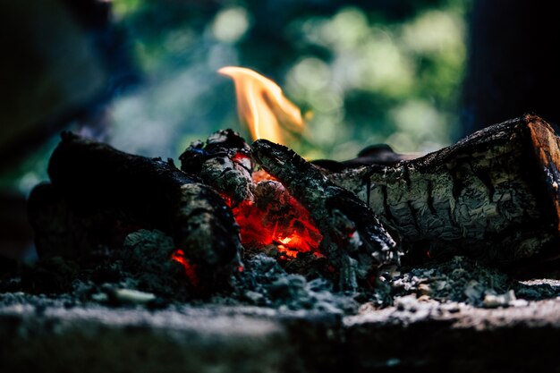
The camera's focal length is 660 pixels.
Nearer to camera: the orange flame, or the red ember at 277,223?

the red ember

